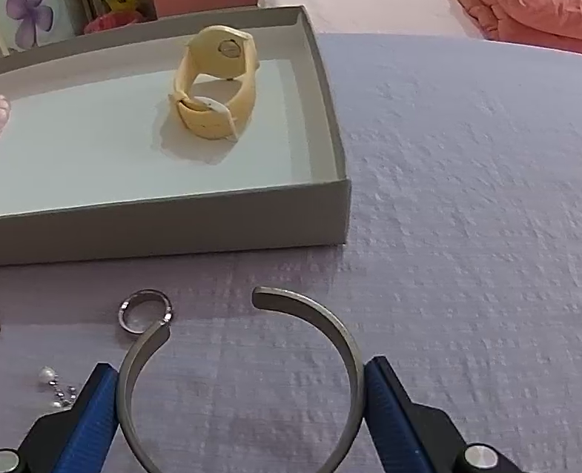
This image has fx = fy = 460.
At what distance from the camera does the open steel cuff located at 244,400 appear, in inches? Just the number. 5.8
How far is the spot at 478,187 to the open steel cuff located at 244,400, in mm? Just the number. 151
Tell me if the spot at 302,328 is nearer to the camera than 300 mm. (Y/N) Y
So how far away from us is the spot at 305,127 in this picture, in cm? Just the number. 24.8
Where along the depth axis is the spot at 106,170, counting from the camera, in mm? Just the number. 234
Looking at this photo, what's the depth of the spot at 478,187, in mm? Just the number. 215
